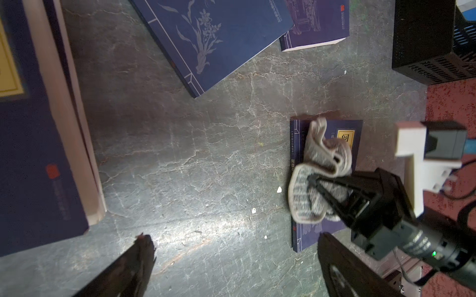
Question: The gripper must shift which way to line up with the dark blue paperback book @ (346, 129), left or right?
Answer: right

Question: Tell me whether the grey fluffy cloth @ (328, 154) is left or right of the end effector.
Answer: right

Question: Would the dark blue paperback book @ (346, 129) remain out ahead of the end effector after it moves 0.41 m forward?
Answer: nope

Question: Suppose you drive the end effector forward by 0.06 m. Would you still come up short of the grey fluffy cloth?
Answer: yep

